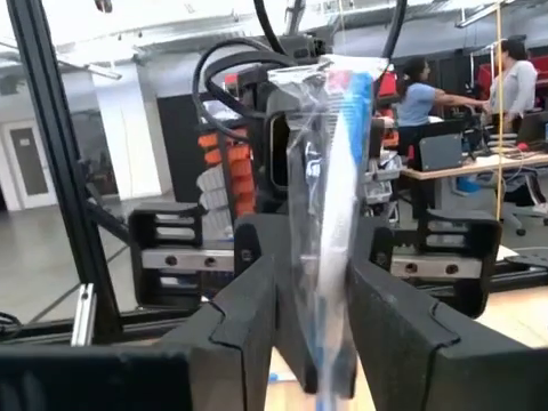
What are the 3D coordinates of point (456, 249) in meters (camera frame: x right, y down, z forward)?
(0.093, 0.022, 0.188)

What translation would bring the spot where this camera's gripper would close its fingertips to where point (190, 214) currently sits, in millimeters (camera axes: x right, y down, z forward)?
(-53, -15, 81)

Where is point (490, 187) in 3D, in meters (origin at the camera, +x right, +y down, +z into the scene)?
(1.897, -0.155, 3.226)

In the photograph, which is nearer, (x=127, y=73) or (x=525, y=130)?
(x=525, y=130)

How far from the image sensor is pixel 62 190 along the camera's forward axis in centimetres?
53.2

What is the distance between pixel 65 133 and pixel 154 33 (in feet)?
15.37

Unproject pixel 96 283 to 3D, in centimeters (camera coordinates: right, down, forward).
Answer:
(-27.5, 12.1, 56.6)

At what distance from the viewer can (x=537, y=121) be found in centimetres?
239.4

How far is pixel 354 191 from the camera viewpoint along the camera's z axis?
10.4 centimetres

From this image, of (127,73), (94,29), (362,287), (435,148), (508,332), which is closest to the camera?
(362,287)

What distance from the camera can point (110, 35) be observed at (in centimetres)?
450.5

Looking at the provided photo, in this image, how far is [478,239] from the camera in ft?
0.60

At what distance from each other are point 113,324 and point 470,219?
0.57 m

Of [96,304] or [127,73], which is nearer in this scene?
[96,304]

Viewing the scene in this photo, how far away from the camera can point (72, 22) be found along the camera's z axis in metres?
4.30

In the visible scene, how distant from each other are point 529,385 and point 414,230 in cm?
15.5

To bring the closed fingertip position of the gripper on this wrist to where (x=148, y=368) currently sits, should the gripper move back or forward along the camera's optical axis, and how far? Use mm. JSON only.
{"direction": "back", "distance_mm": 75}

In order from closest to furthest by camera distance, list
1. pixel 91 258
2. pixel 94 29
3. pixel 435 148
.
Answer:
pixel 91 258 < pixel 435 148 < pixel 94 29

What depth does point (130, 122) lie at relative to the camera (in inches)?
189.37

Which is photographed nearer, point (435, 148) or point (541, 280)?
point (541, 280)

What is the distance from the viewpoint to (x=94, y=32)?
436.4cm

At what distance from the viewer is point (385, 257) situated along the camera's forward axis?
167 millimetres

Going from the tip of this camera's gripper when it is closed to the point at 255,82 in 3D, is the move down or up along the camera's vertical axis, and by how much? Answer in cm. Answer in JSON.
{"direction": "up", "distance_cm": 9.9}

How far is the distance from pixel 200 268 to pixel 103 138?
17.137 ft

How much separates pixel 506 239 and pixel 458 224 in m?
3.16

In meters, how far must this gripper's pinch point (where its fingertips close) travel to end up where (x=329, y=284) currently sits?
0.008

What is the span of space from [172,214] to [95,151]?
5251 millimetres
